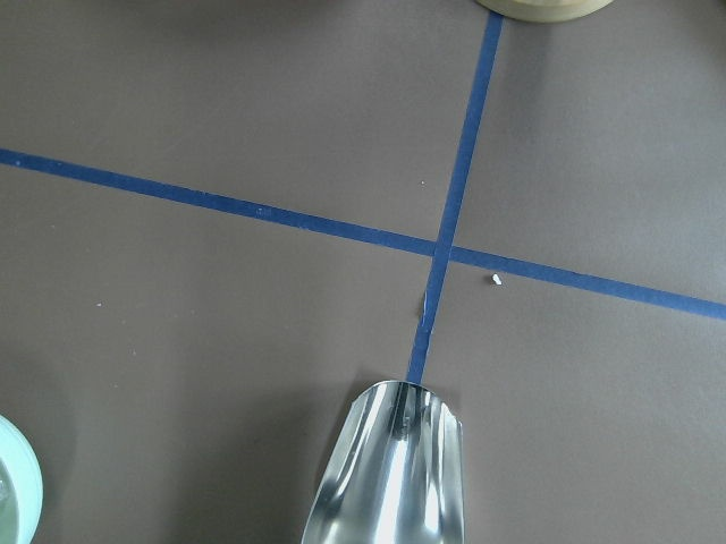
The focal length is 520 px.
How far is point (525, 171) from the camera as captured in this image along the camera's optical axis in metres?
0.340

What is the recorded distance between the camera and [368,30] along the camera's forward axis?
0.341 meters

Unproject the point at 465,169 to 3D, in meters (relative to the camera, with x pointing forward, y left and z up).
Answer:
(0.341, -0.066, 0.066)

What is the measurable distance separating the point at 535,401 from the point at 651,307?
0.097 metres

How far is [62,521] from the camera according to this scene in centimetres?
35.2

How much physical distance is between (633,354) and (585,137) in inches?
5.67

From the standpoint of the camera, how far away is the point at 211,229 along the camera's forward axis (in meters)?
0.346

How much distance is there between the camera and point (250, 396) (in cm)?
34.8

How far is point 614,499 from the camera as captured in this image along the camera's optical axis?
0.343 m

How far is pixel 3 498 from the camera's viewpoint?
321 millimetres

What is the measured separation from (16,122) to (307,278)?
0.721ft

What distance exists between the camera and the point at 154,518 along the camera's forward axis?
0.351 meters

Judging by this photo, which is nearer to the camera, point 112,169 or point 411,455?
point 411,455

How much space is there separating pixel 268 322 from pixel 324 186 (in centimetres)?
9.7

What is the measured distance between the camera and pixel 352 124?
1.122 ft

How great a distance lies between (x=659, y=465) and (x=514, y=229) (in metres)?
0.182

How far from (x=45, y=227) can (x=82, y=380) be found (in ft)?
0.344

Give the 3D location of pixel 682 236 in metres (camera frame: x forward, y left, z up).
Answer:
(0.339, -0.206, 0.022)

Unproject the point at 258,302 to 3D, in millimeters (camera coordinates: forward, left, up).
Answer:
(346, 70, -21)
